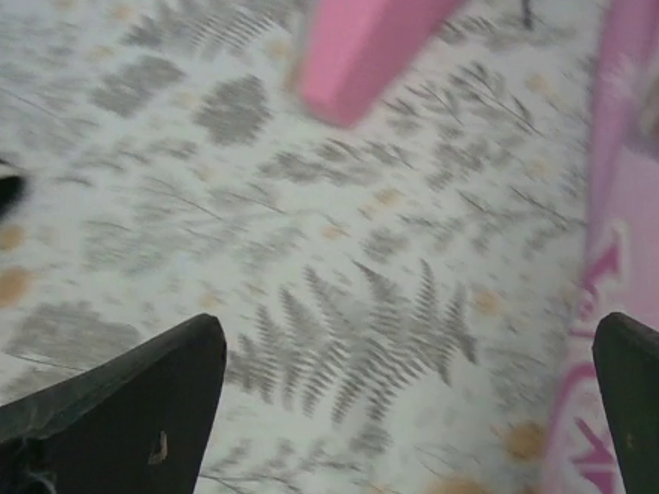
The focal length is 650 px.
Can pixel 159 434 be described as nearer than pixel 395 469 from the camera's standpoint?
Yes

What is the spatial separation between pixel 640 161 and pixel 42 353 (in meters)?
0.37

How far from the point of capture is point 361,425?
0.36 metres

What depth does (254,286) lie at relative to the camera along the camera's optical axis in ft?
1.35

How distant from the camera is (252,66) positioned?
0.49 meters

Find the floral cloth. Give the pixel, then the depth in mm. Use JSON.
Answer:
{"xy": [406, 439], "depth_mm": 349}

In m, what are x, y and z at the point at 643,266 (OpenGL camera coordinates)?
(0.134, -0.008, -0.265)

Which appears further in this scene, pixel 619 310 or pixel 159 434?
pixel 619 310

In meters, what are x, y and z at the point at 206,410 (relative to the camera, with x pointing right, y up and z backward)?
(-0.026, -0.035, -0.144)

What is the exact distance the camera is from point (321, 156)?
44.3cm

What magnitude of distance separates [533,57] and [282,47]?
18.6 cm

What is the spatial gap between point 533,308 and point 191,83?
0.30 meters

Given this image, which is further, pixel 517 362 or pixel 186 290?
pixel 186 290

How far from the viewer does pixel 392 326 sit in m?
0.38

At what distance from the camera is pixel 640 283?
0.856 feet

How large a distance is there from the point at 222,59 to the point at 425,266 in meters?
0.24

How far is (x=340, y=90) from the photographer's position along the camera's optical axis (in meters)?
0.42

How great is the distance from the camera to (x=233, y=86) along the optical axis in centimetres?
49.0
